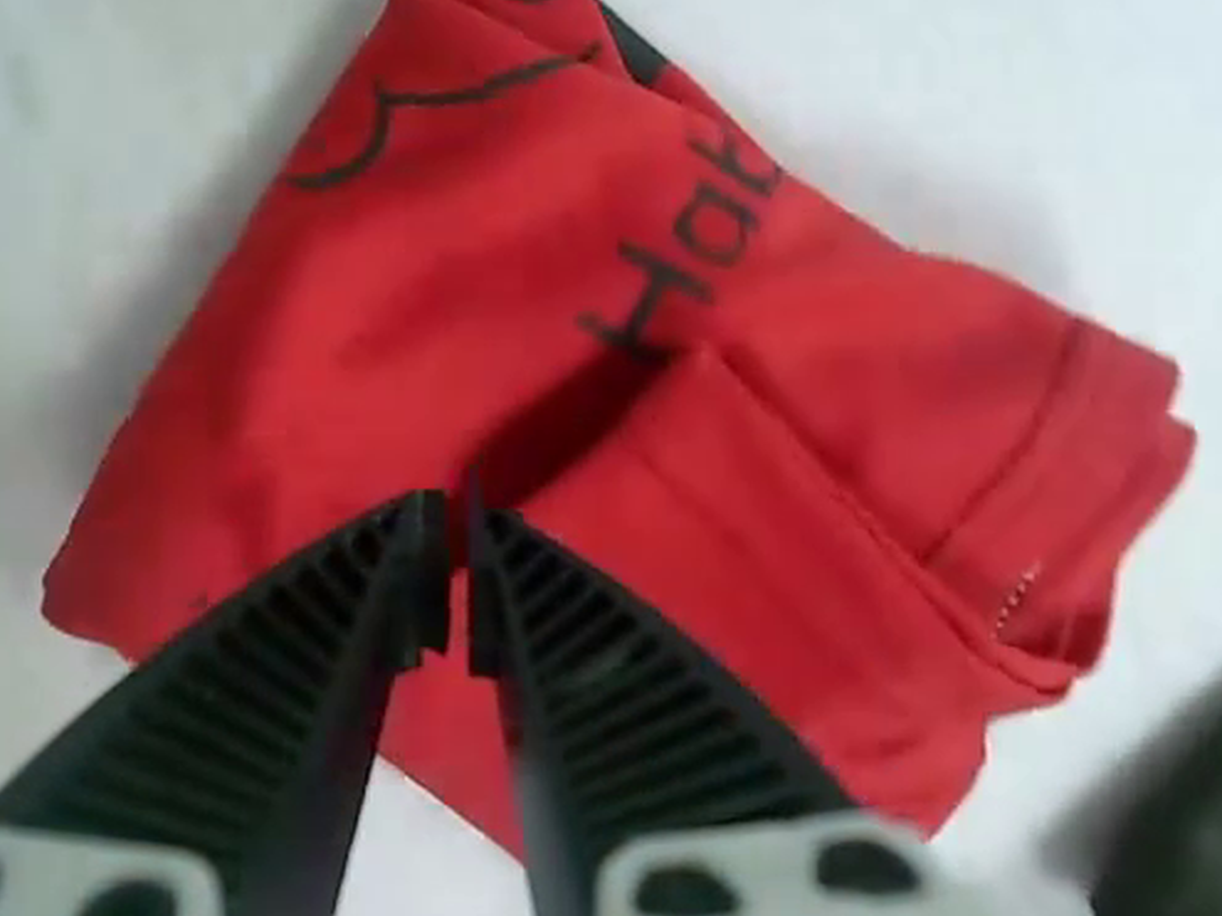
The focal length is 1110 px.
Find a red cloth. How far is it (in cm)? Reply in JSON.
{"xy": [870, 467], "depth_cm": 18.7}
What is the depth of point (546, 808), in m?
0.091
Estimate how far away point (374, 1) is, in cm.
20.7
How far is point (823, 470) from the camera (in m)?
0.181
